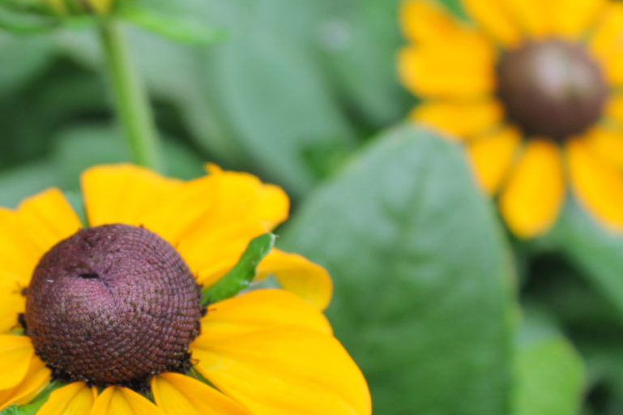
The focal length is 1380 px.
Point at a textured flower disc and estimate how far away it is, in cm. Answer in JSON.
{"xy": [113, 305], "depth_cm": 14.7}
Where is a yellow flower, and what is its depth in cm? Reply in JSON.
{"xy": [123, 364], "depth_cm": 14.6}
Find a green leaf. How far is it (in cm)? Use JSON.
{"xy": [415, 280], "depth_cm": 22.0}
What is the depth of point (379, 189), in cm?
21.7
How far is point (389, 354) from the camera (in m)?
0.226
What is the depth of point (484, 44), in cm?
28.2
